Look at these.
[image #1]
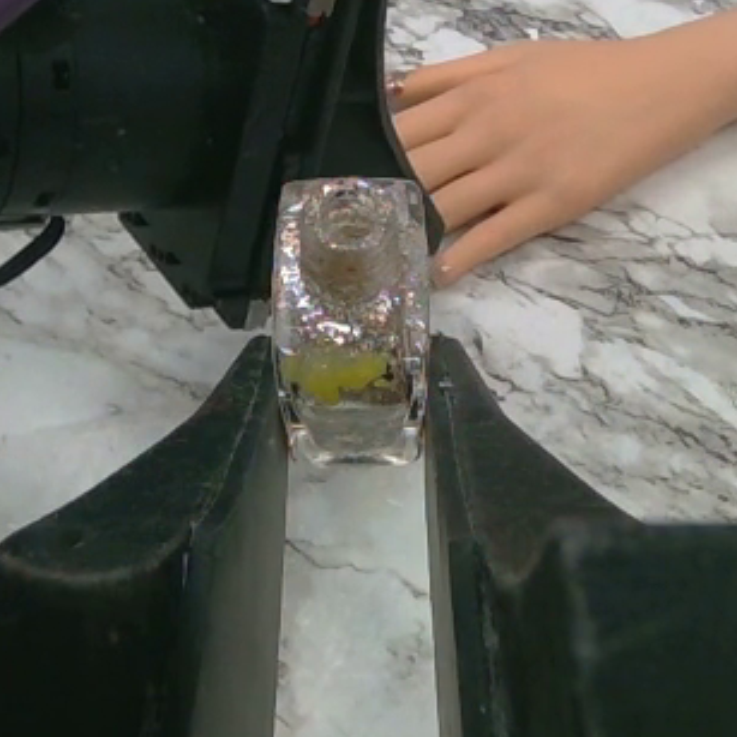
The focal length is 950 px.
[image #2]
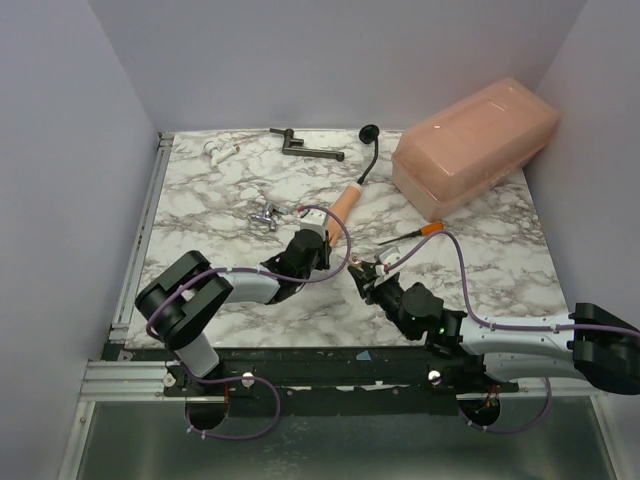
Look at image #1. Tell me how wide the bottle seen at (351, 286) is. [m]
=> 0.020 meters
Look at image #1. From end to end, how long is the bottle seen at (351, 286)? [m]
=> 0.040 meters
